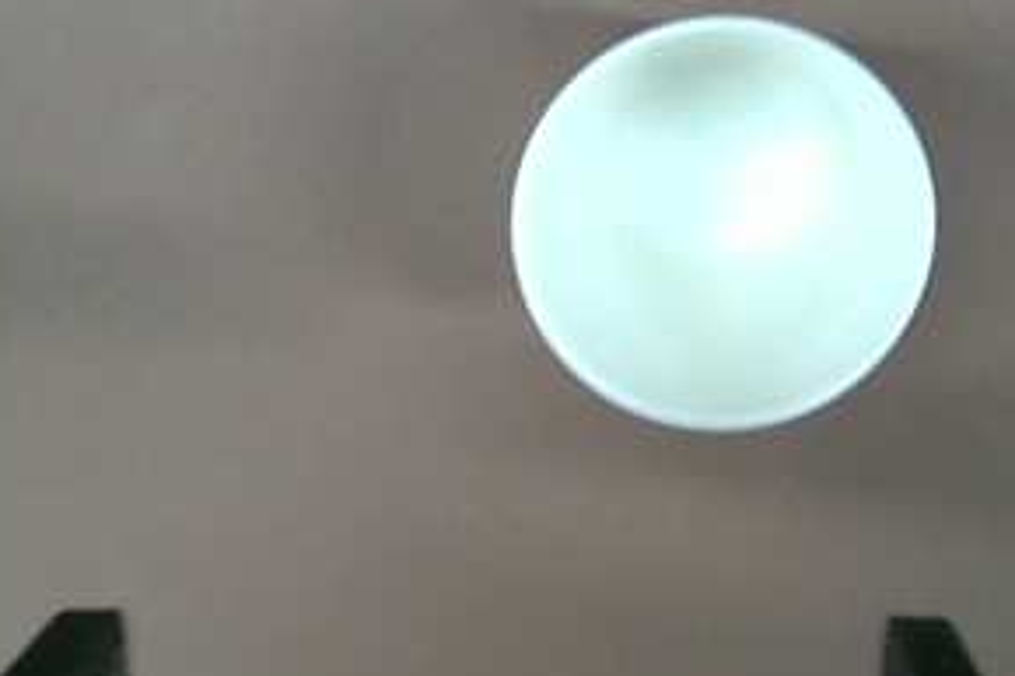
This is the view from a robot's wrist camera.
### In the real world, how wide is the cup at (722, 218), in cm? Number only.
7.8

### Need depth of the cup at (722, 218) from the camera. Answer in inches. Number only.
12.1

